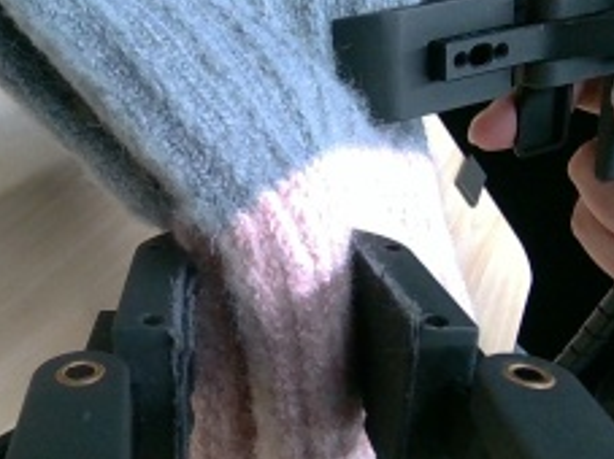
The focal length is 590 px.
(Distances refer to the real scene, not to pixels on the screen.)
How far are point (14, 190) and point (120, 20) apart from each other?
108 mm

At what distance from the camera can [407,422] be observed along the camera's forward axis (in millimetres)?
79

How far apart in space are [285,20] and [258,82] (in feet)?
0.137

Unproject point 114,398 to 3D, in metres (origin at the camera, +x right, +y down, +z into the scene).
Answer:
(-0.021, 0.018, 0.061)

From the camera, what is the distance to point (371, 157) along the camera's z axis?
0.114m

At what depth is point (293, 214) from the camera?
0.089 m

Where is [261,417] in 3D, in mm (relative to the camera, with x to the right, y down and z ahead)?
(-7, 30, 92)

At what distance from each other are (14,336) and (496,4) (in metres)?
0.144

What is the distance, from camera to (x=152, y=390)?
2.86 inches

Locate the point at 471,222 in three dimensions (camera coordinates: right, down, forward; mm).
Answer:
(104, -4, 399)

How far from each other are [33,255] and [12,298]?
0.016m

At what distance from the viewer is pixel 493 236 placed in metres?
0.415

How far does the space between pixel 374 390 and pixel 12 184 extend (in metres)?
0.131

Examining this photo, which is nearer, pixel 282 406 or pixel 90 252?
pixel 282 406

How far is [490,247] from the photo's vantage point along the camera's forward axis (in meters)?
0.406

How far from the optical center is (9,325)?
15.1 centimetres

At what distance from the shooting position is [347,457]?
0.315 feet

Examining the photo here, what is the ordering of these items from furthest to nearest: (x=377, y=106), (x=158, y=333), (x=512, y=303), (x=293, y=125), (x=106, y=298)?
(x=512, y=303) → (x=106, y=298) → (x=377, y=106) → (x=293, y=125) → (x=158, y=333)

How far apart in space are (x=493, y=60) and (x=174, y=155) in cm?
8.0

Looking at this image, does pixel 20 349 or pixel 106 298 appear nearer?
pixel 20 349

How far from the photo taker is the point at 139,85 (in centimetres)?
8.1

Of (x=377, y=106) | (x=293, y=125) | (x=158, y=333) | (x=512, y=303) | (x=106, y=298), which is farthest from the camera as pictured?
(x=512, y=303)
